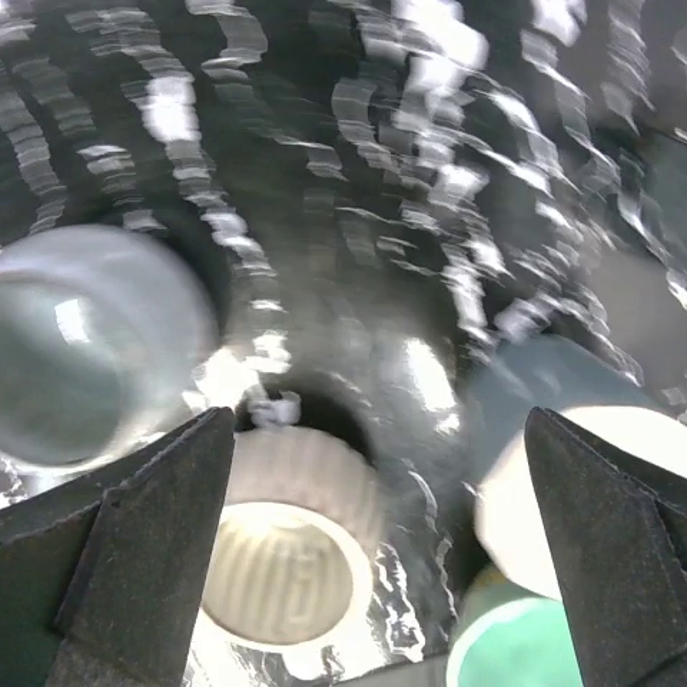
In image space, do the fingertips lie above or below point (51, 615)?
Above
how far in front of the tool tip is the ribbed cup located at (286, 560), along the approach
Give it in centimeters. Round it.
3 centimeters
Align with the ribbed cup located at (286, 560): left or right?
Left
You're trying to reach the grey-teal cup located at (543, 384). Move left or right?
Right
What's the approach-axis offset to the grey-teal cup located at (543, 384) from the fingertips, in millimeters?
44 millimeters
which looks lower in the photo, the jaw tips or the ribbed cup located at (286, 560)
The ribbed cup located at (286, 560)
